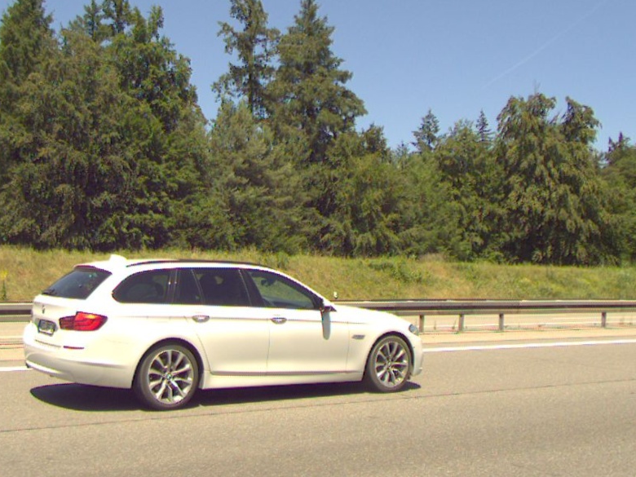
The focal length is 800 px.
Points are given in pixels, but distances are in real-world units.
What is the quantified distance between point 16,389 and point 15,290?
0.88 m

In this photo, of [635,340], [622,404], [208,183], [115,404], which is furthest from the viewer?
[208,183]

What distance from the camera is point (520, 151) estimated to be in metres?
81.0

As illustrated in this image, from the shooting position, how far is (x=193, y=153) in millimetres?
60032

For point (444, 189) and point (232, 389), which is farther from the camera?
point (444, 189)

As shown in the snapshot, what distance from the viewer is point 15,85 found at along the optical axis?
50.8m

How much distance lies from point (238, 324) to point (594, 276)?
54.8m

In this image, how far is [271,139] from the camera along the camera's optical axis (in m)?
69.3

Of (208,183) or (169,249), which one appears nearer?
(169,249)

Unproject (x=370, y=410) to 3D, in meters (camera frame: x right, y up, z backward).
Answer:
(0.49, -1.61, -8.02)

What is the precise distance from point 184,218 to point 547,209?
39.0m

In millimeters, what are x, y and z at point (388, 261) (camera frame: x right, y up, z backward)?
(4083, -1359, -49991)

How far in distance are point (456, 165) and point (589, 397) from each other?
7337cm

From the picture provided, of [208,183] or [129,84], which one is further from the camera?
[208,183]

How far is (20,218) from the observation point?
47404mm

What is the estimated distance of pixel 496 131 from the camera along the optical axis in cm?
8392

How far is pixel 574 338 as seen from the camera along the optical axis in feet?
55.1

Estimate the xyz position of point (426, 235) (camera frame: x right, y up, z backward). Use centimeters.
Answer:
(933, 28, -7434)

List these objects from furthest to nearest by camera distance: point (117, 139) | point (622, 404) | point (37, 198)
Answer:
point (117, 139)
point (37, 198)
point (622, 404)

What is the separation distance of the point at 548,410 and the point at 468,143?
76.8 metres

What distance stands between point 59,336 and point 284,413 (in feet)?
7.37

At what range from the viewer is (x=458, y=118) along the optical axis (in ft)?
270

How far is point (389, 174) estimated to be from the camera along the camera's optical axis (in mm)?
72447
